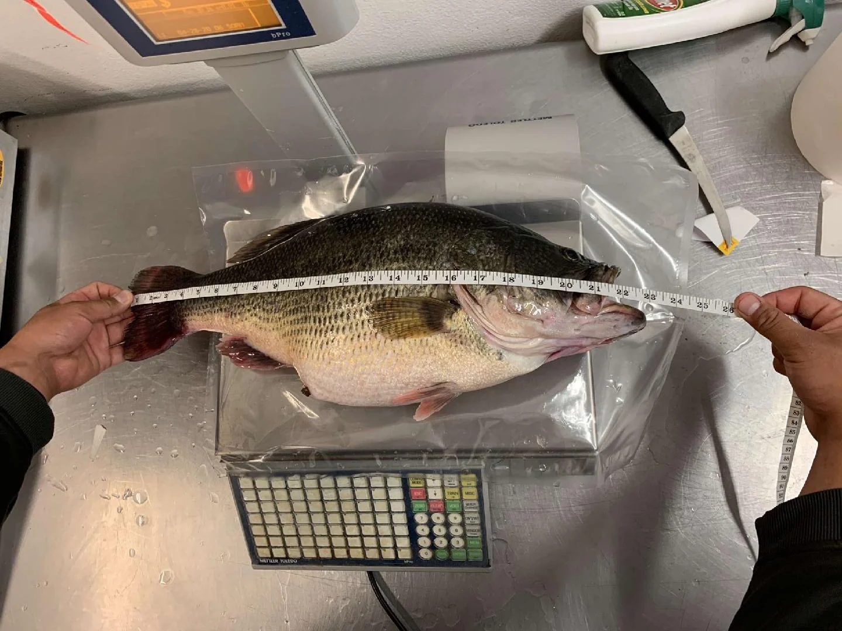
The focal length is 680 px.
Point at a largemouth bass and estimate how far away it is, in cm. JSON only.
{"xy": [389, 316], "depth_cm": 68.6}
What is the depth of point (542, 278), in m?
0.678
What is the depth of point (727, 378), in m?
0.764
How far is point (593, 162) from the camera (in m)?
0.799
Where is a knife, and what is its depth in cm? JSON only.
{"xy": [664, 128], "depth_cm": 81.6}
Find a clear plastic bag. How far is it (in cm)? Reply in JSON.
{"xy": [507, 411], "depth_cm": 74.6}
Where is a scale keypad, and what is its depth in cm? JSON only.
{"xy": [365, 518], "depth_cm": 72.6}
